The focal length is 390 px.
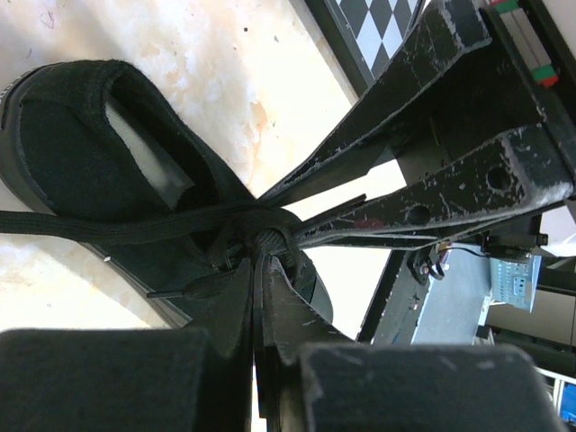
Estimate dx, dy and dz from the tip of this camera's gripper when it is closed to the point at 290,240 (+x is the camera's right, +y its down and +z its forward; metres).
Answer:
(0.011, -0.008, 0.023)

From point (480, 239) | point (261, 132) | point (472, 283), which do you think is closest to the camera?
point (261, 132)

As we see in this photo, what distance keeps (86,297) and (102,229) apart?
0.195ft

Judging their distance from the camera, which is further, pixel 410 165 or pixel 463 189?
pixel 410 165

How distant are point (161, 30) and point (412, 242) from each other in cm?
17.3

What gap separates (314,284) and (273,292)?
168 millimetres

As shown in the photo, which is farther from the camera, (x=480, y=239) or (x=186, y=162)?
(x=480, y=239)

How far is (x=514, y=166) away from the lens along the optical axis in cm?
11.1

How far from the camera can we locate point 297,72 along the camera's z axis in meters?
0.302

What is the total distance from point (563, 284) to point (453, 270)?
454.9cm

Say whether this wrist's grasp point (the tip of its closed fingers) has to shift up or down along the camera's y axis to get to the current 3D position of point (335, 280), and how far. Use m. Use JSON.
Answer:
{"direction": "down", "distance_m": 0.044}

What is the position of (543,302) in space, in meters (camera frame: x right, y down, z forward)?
(2.794, 0.955, 4.437)

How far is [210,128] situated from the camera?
0.239m

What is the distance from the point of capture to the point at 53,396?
30 millimetres

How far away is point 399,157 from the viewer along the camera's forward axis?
0.201 meters

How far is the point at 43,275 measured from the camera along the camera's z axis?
0.556ft

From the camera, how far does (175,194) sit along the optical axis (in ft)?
0.554

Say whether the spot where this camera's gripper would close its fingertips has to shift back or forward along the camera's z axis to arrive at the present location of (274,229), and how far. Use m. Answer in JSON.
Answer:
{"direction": "forward", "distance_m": 0.020}

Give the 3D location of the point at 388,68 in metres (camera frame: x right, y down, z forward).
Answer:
(0.037, -0.054, 0.146)

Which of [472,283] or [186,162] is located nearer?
[186,162]

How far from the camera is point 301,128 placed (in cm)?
31.7

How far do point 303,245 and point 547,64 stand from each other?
110mm

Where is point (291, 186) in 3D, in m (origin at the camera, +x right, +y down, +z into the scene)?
(0.001, -0.014, 0.184)

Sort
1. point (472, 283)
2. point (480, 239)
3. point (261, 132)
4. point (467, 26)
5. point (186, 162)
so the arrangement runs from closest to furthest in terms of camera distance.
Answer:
point (467, 26) < point (186, 162) < point (261, 132) < point (480, 239) < point (472, 283)

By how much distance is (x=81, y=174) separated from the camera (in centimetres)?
13.4

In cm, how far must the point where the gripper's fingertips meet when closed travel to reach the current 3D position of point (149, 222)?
4.9

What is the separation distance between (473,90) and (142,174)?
12.1 cm
